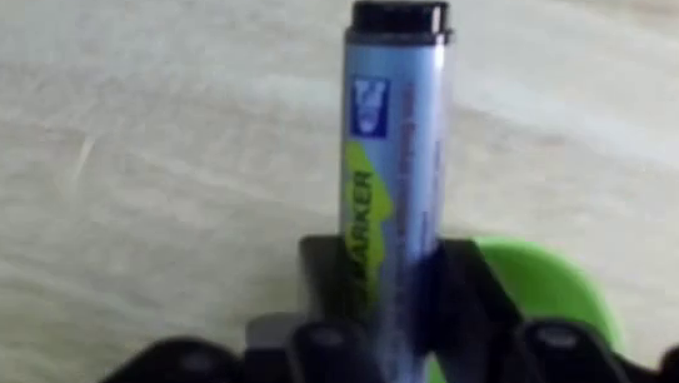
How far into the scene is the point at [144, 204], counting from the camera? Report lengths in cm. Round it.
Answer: It's roughly 35 centimetres from the lens.
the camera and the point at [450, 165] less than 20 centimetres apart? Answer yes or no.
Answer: No
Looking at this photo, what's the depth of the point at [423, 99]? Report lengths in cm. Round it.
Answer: Depth: 16 centimetres.
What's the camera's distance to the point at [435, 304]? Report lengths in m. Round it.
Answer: The point at [435, 304] sits about 0.17 metres away.
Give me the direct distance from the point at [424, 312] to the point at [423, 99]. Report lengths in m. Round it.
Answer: The distance is about 0.04 metres.
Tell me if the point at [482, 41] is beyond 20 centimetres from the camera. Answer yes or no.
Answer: Yes
